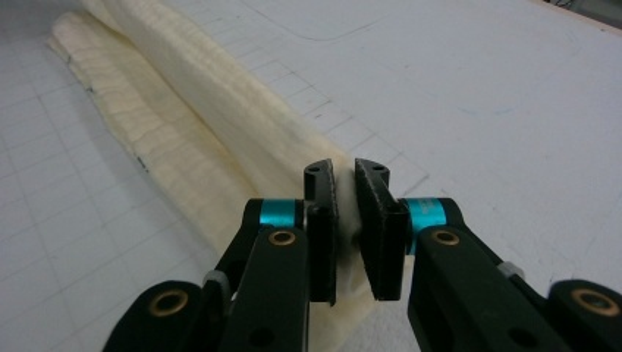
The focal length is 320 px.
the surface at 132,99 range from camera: 197 mm
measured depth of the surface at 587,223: 158 mm
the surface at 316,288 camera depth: 76 mm
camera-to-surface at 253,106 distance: 130 mm
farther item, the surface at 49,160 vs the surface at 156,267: The surface at 49,160
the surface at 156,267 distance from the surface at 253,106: 80 mm
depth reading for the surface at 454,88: 221 mm
